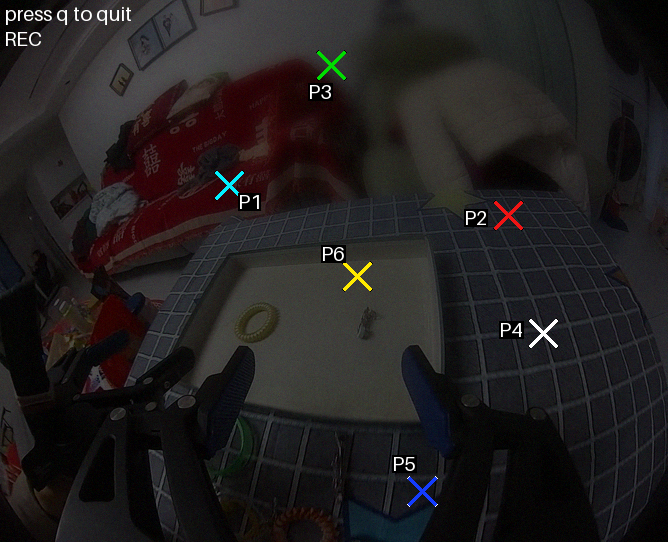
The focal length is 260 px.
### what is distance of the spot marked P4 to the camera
18.9 centimetres.

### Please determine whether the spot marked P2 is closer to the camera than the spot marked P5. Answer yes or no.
No.

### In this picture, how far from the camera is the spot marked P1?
105.8 centimetres.

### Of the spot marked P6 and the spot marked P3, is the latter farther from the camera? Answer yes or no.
Yes.

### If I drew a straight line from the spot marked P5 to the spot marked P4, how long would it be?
18.9 centimetres.

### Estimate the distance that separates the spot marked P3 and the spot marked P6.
158.0 centimetres.

